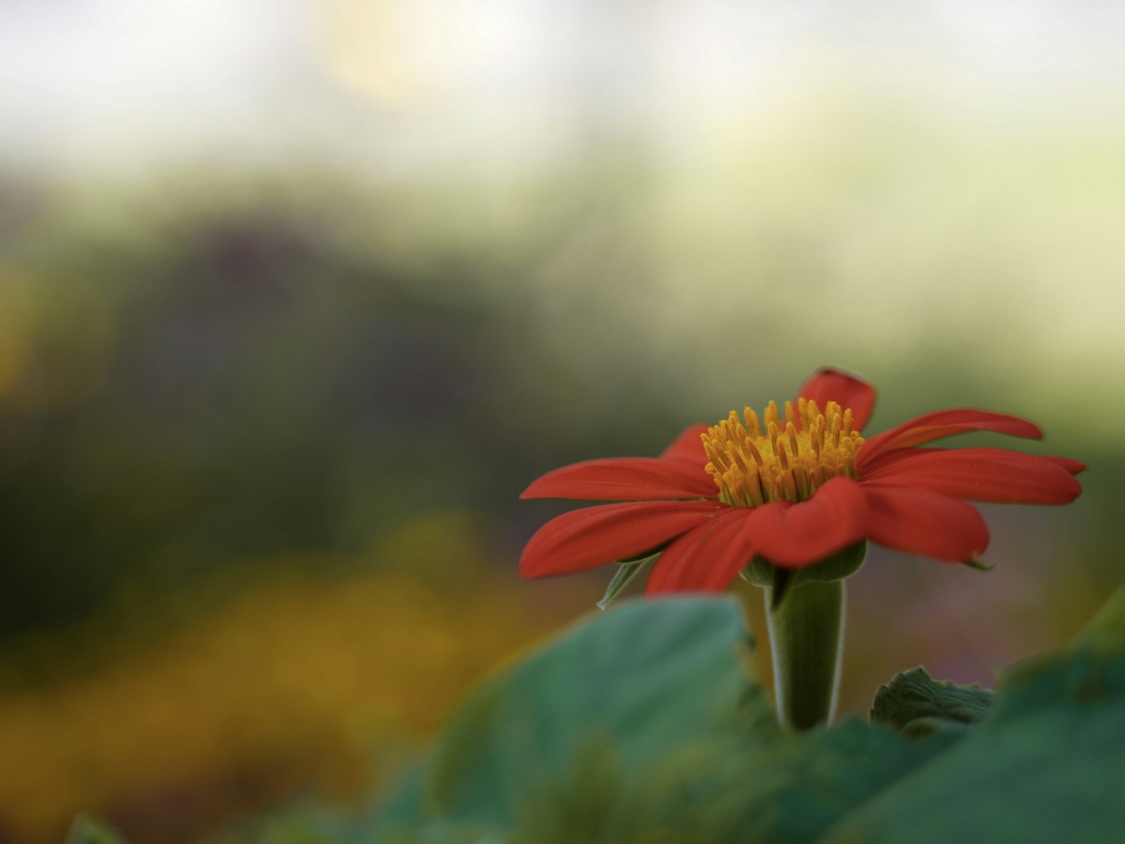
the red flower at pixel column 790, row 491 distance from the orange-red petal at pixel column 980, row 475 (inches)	1.2
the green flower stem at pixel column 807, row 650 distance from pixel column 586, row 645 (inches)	2.5
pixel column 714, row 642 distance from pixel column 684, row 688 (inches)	0.2
